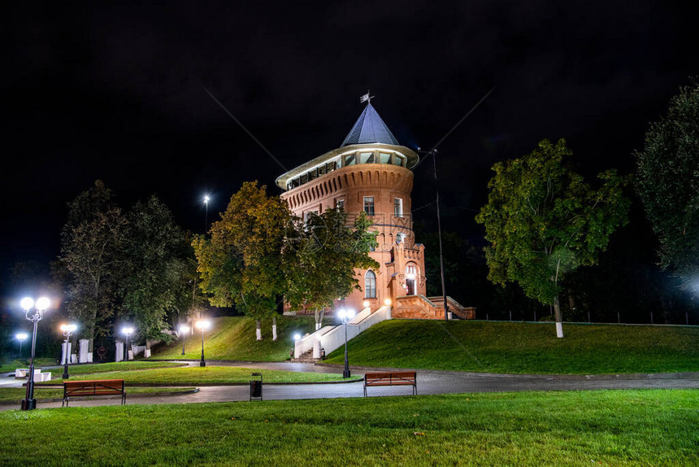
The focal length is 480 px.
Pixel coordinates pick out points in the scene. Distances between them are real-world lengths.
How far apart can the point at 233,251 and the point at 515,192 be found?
24955mm

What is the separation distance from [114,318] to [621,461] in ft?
167

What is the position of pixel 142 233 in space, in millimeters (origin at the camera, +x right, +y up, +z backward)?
(-21218, -42, -49406)

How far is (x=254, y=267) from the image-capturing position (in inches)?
1566

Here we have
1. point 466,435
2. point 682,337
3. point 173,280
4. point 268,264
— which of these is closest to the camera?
point 466,435

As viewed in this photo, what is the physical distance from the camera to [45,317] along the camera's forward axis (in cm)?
4888

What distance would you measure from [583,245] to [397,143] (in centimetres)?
2686

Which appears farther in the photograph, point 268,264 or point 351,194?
point 351,194

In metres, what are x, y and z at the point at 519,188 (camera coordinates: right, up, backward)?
(10.66, 2.82, -30.14)

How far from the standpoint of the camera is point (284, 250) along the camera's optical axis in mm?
40156

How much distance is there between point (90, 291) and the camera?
1791 inches

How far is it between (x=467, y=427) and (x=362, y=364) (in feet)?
73.7

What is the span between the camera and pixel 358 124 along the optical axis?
5500 centimetres

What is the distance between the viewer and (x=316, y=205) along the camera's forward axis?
54594 mm

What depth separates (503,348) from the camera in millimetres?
28531

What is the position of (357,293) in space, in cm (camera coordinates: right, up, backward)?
(77, -596, -4803)

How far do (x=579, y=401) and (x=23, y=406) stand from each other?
1446 centimetres

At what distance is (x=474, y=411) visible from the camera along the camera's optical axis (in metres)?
10.4

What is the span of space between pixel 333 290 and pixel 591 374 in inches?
825

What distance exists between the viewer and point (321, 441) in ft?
25.3

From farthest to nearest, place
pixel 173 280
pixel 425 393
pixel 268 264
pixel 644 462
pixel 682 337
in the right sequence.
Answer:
pixel 173 280
pixel 268 264
pixel 682 337
pixel 425 393
pixel 644 462

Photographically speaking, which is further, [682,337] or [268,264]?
[268,264]

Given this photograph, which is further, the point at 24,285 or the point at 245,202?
the point at 24,285
